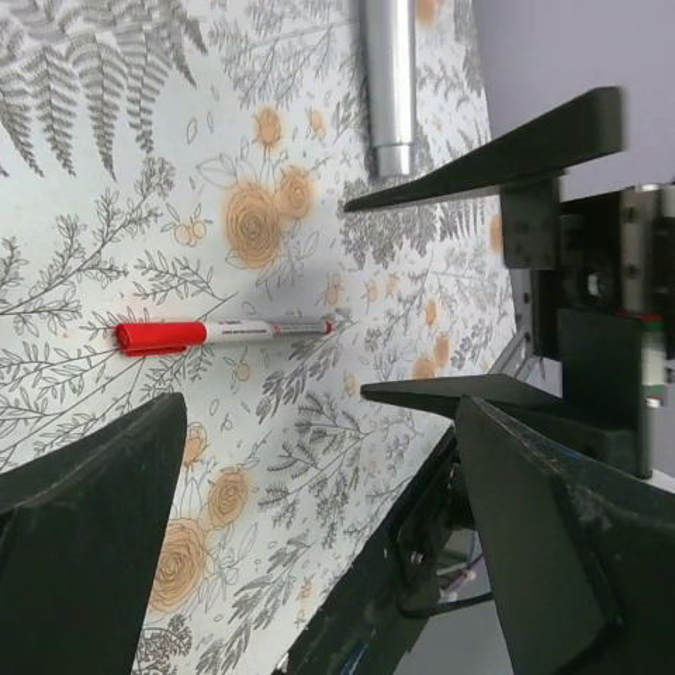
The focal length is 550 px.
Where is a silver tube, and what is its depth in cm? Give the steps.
Position in the image: (388, 21)
Edge pixels: (368, 88), (413, 86)
Size in the image = √((413 - 368)² + (88 - 86)²) = 45 px
Physical size ≈ 2.9 cm
Depth = focal length · physical size / size in the image = 550 · 2.9 / 45 = 35.4 cm
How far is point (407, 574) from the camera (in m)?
0.429
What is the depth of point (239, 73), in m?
0.280
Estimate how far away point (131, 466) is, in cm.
11.2
